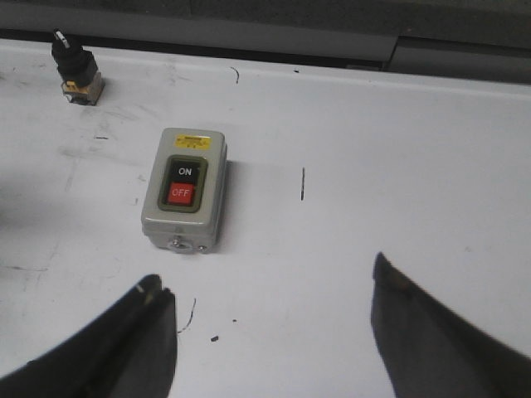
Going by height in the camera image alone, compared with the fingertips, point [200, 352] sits lower.
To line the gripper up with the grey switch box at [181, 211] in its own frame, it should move 3 inches to the left and 2 inches down.
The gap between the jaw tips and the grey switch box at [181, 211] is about 8 inches.
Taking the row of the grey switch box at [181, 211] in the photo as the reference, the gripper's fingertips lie below it.
